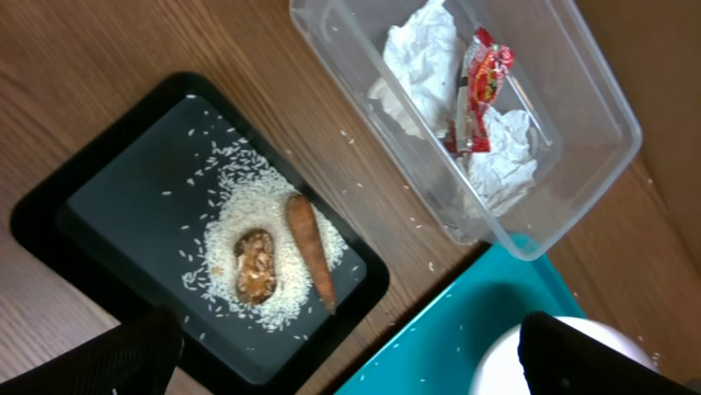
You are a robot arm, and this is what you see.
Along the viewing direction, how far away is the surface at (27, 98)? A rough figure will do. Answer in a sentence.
Its depth is about 0.29 m.
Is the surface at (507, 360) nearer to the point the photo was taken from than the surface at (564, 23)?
no
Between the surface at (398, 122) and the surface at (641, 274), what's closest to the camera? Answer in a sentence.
I'd say the surface at (398, 122).
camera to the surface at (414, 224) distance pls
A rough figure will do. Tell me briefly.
Close to 0.39 m.
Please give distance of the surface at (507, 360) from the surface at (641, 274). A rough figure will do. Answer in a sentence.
The distance is about 0.28 m.
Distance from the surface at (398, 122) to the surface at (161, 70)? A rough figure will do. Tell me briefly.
0.22 m
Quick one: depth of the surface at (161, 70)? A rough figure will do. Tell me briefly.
Roughly 0.31 m.
